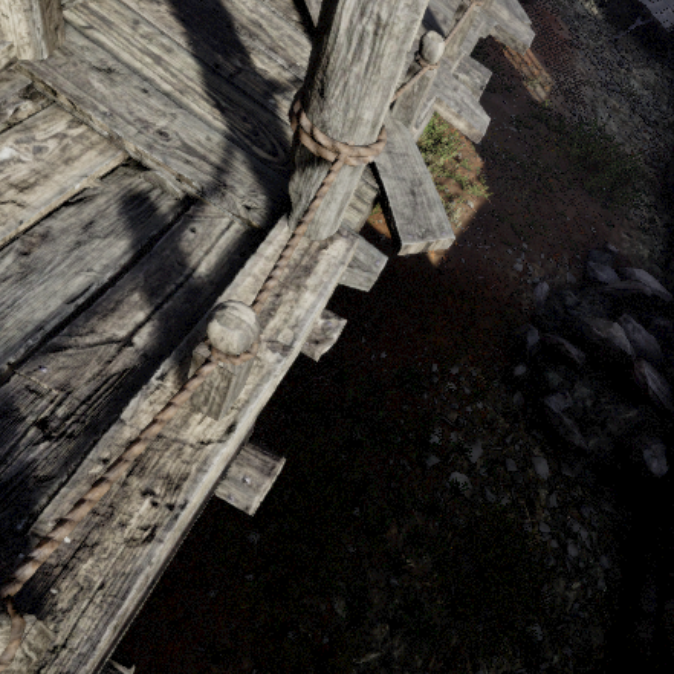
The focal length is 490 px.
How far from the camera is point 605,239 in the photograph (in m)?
8.03

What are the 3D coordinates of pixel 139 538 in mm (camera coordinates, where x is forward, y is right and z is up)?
(2104, -790, -808)

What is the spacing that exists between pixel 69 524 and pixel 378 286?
4.75 m

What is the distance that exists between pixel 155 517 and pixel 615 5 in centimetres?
1771

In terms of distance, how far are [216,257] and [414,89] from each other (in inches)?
84.4

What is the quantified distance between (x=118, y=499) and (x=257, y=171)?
82.0 inches

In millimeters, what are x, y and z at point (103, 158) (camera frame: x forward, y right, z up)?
(2952, -1380, 1074)

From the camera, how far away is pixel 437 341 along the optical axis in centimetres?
594

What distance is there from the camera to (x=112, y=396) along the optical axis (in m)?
2.39

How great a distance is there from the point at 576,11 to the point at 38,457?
15468mm

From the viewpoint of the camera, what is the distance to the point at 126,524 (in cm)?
211

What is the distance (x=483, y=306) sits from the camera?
6448 mm

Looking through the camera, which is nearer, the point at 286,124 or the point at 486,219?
the point at 286,124

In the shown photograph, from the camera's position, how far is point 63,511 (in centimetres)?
209

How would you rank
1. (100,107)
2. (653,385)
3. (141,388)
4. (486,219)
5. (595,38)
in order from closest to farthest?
(141,388) < (100,107) < (653,385) < (486,219) < (595,38)

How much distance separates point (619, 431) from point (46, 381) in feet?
19.7

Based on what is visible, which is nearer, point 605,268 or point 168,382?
point 168,382

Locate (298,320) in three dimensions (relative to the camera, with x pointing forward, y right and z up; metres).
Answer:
(2.76, -0.21, 0.10)

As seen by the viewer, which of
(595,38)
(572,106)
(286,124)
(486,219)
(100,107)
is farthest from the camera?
(595,38)

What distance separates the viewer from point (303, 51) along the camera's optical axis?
3.95m

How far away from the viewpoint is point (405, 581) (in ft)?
15.2

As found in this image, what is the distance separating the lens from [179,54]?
3.38m
